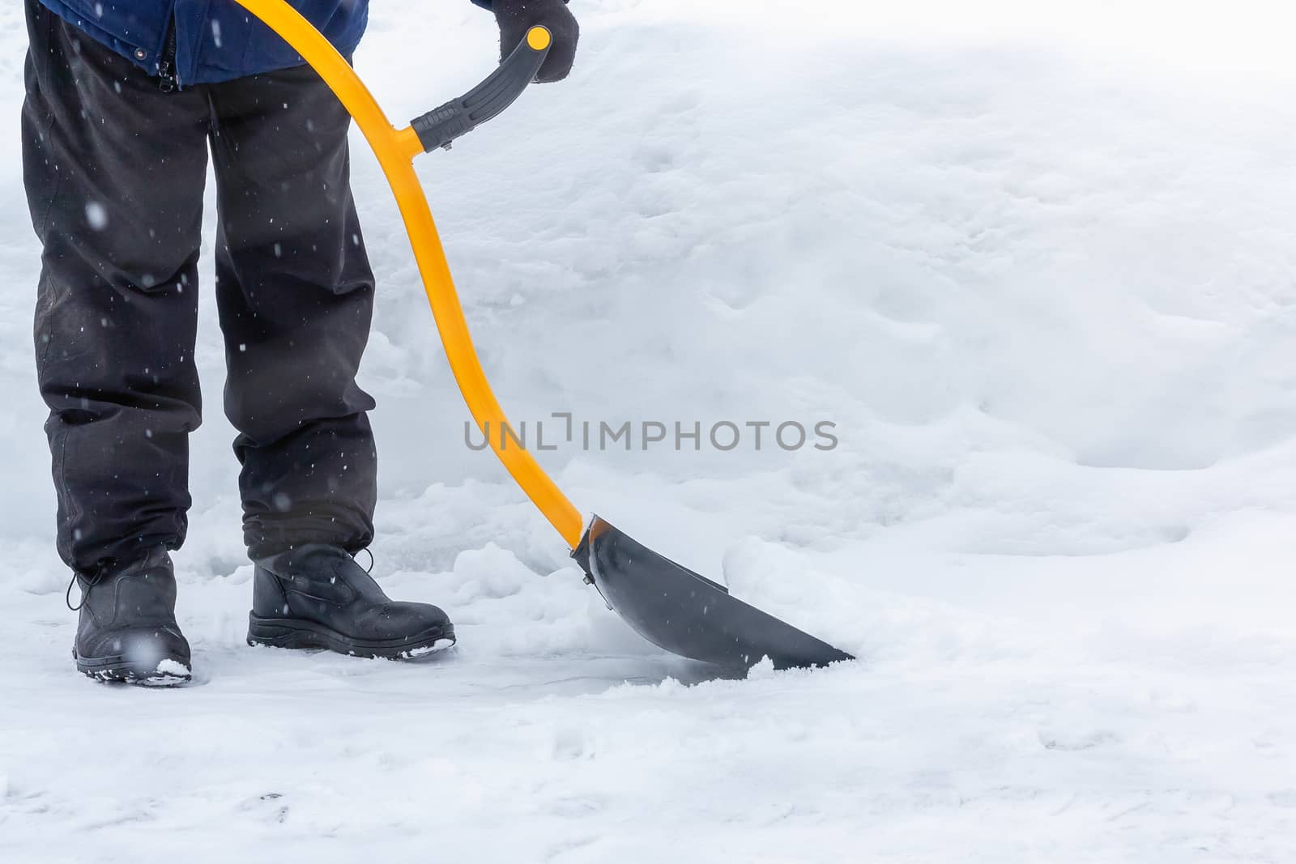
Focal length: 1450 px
Tell me the width of the shovel grip in the real world. around 0.05 metres
What is the length of the shovel grip at its widest or tallest, whichever is longer? around 0.22 metres
Let me know the length of the boot sole seen at x=338, y=641. around 0.30 metres
If you measured the black boot seen at x=338, y=608 with a tape, what would you get along its longest side? around 0.30 metres
